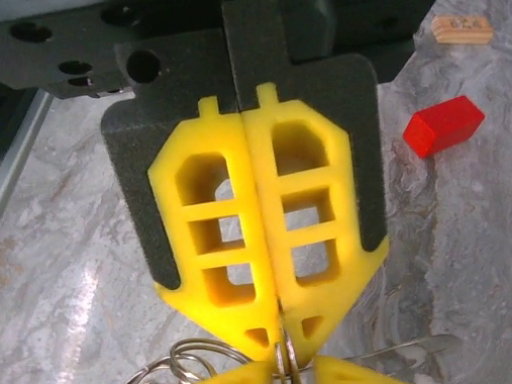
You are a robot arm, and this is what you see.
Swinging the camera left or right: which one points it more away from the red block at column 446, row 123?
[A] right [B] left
[B]
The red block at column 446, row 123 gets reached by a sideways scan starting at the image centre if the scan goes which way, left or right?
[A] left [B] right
[B]
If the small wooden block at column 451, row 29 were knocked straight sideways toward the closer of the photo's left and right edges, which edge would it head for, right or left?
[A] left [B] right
[B]
